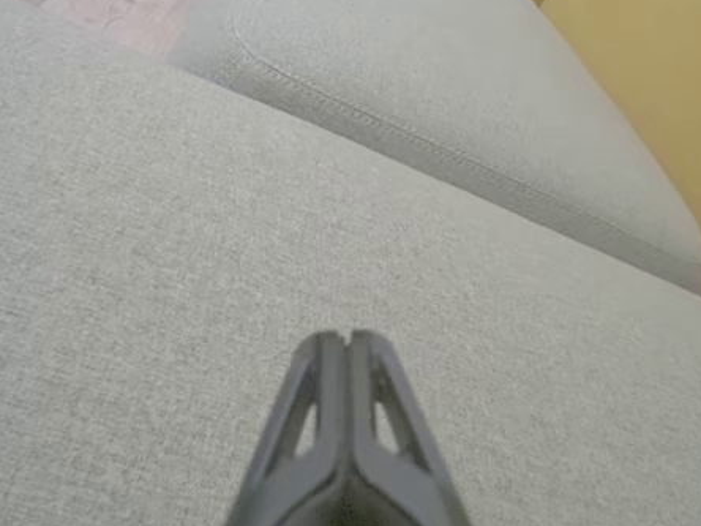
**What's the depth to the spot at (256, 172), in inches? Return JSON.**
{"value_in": 14.7}

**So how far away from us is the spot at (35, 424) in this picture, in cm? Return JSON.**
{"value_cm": 20.8}

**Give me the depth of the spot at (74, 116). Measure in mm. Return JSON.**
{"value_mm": 343}

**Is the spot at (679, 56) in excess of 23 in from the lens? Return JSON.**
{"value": true}

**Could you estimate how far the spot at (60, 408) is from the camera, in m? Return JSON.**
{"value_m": 0.215}

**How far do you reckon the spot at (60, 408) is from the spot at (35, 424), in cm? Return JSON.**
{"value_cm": 0.9}

